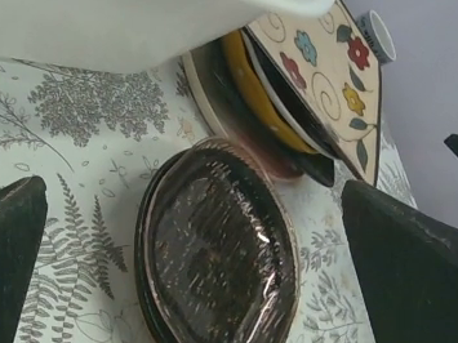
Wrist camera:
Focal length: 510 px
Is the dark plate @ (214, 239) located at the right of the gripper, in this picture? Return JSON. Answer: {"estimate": true}
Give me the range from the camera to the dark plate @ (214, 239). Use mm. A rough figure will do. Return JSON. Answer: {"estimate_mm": 334}
